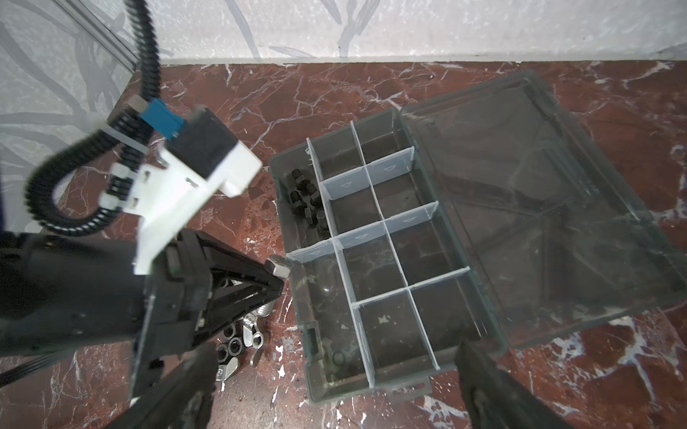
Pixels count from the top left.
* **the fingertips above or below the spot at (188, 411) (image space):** above
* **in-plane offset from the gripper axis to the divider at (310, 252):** left 2.7 centimetres / down 8.9 centimetres
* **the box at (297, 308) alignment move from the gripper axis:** left 4.0 centimetres / down 12.8 centimetres
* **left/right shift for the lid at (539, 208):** right 25.6 centimetres
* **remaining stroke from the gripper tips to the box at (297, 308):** 14.4 centimetres
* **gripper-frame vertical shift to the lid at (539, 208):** down 3.9 centimetres
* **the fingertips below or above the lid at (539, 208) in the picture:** below
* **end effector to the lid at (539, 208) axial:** 20.6 centimetres
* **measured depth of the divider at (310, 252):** 30.5 centimetres
